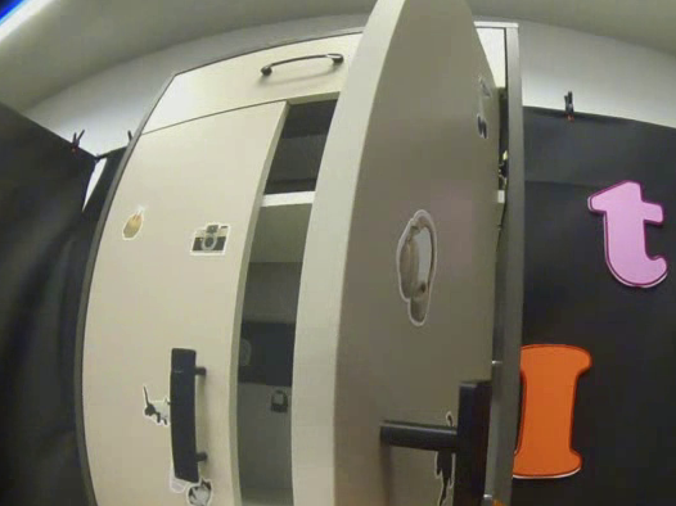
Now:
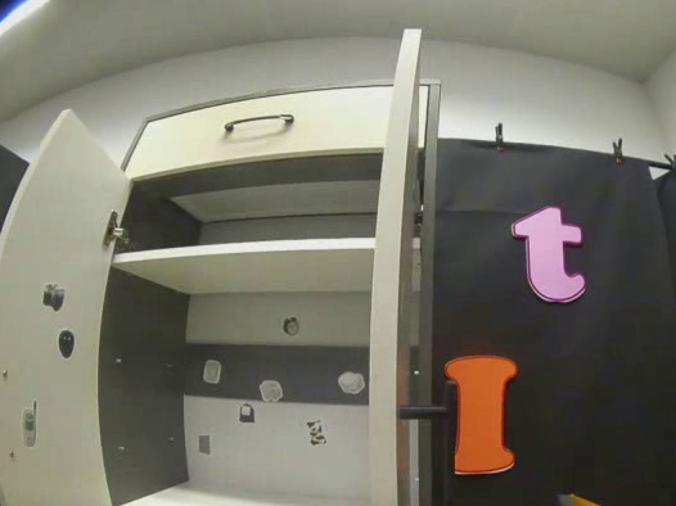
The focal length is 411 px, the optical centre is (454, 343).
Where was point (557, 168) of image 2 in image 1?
[633, 141]
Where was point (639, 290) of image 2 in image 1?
out of view
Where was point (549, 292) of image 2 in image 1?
[629, 275]
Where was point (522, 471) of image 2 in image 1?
[589, 478]
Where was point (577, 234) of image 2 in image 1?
[658, 213]
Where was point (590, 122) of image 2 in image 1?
[657, 102]
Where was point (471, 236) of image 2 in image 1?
[545, 210]
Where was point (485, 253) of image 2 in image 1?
[560, 229]
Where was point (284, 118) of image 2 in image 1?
[332, 57]
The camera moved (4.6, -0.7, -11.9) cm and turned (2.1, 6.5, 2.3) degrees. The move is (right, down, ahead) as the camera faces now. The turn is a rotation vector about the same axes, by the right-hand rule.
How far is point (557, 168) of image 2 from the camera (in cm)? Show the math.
Same point in image 1: (633, 141)
Lens distortion: too large to triangulate
Depth ≈ 110.3 cm
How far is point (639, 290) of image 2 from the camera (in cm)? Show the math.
Same point in image 1: out of view, so can't triangulate
Depth ≈ 102.5 cm
